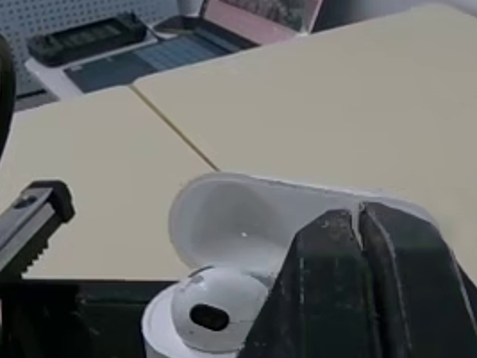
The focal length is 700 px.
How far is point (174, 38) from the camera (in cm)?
104.7
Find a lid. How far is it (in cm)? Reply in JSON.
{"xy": [238, 221], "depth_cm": 12.2}
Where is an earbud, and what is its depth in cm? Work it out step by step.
Pixel: (218, 301)
Endpoints: (193, 347), (232, 269)
Apparent span = sqrt((232 - 193)^2 + (347 - 269)^2) = 87 px
Physical span ≈ 1.6 cm
Depth = focal length * physical span / apparent span = 700 * 1.6 / 87 = 12.9 cm
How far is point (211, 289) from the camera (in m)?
0.123
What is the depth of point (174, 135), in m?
0.589
